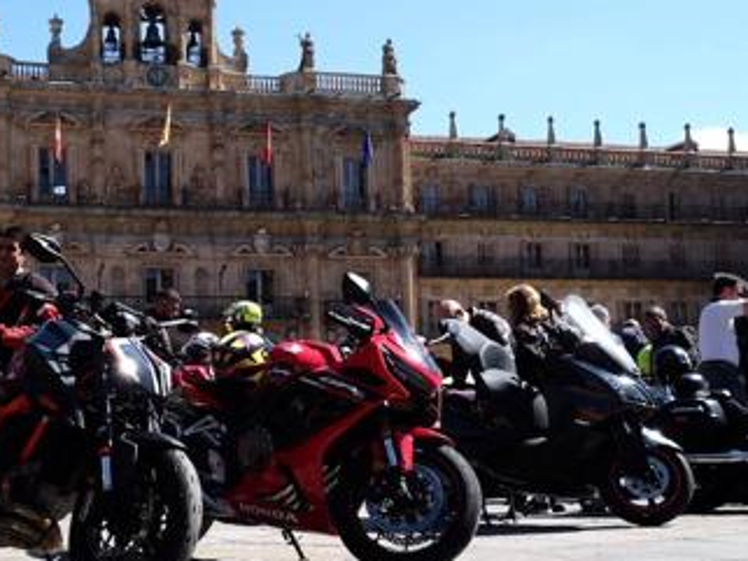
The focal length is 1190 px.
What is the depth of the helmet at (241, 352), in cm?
588.1
